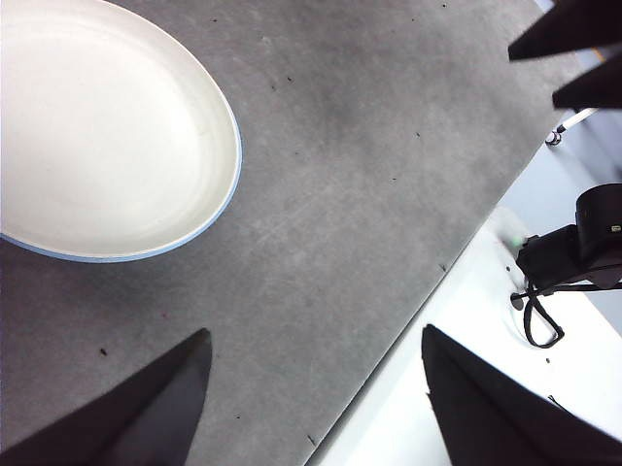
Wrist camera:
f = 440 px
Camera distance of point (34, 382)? about 0.257 m
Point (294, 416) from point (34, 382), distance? about 0.170 m
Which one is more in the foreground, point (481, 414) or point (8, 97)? point (481, 414)
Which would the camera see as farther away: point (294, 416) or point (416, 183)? point (416, 183)
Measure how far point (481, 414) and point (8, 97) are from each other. about 0.342 m
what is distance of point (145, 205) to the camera about 0.314 m
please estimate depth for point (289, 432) about 0.321 m
